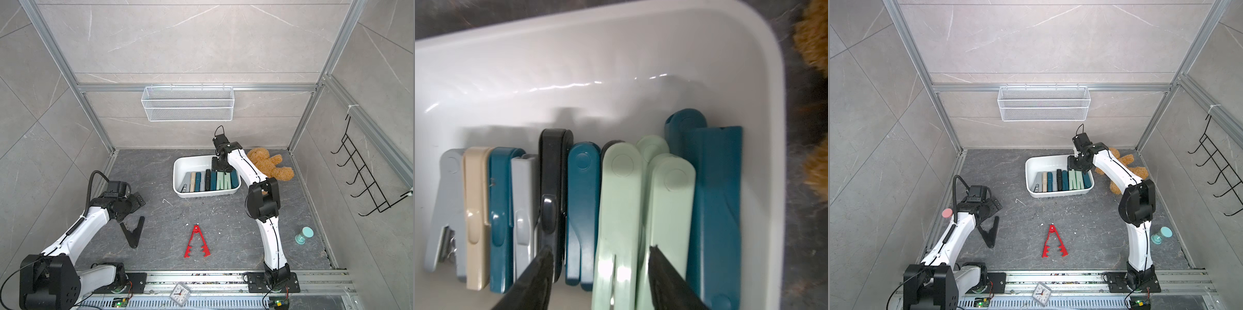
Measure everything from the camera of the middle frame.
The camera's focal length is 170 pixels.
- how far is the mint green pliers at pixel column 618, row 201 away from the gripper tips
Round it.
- 5 centimeters.
